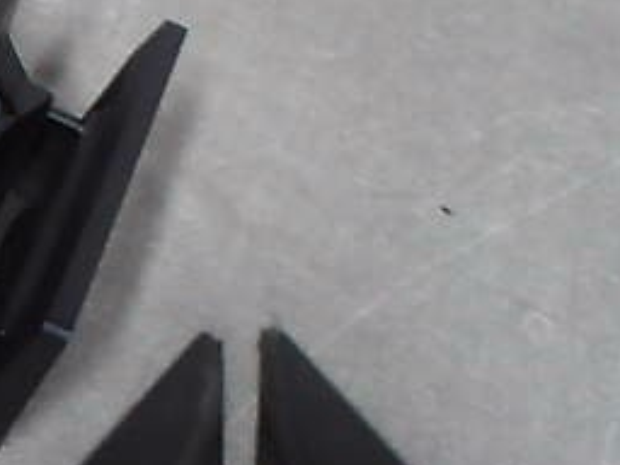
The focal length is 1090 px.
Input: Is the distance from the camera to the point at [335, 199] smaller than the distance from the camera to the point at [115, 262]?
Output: Nope
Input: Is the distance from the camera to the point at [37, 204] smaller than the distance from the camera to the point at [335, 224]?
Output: Yep
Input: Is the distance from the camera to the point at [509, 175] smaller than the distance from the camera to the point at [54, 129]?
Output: Nope
